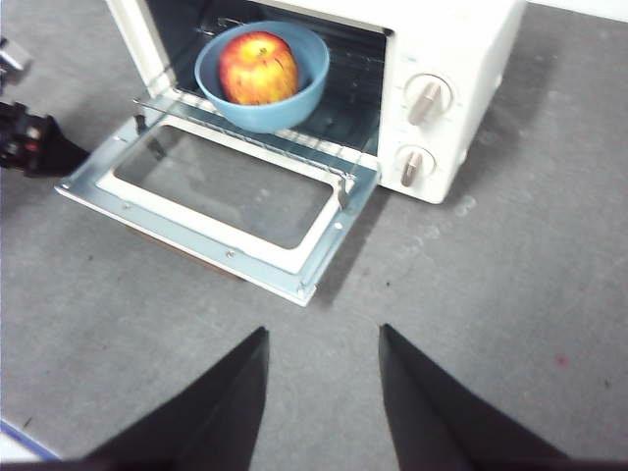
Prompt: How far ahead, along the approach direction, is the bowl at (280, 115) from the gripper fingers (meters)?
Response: 0.308 meters

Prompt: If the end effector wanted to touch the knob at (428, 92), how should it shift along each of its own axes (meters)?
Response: right by 0.077 meters; up by 0.051 meters; forward by 0.235 meters

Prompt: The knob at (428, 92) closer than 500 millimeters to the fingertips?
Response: yep

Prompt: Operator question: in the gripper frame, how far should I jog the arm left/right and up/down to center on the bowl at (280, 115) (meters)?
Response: left by 0.038 meters; up by 0.028 meters

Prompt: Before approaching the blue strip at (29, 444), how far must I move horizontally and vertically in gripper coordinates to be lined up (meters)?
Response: left by 0.239 meters; down by 0.218 meters

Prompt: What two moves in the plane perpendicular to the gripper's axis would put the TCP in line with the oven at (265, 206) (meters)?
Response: left by 0.062 meters; down by 0.075 meters

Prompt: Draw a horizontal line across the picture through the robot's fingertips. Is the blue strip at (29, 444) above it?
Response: nope

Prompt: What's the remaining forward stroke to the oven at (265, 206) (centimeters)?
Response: 35.9 centimeters

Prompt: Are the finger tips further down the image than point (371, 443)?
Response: nope

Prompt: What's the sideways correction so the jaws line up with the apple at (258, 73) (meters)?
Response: left by 0.055 meters

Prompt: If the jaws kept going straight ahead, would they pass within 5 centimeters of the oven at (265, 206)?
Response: nope

